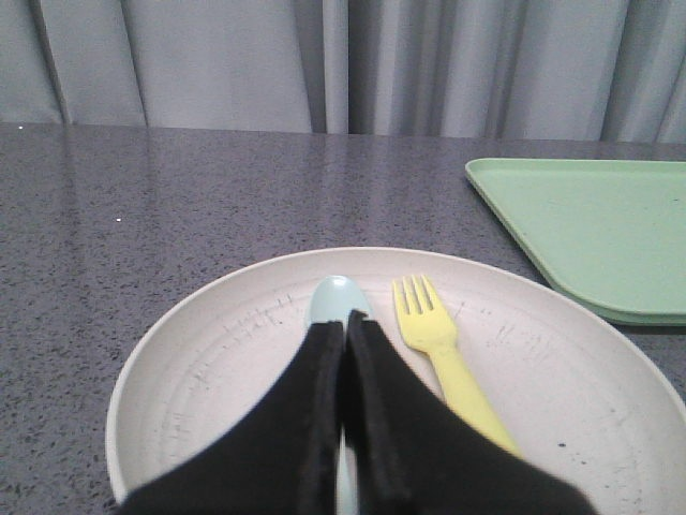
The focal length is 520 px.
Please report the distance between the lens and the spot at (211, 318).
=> 24.5 cm
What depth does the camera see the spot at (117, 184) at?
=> 44.5 cm
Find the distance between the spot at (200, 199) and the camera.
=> 42.1 cm
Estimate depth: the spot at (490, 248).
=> 35.4 cm
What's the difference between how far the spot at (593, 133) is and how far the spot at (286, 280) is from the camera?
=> 37.2 cm
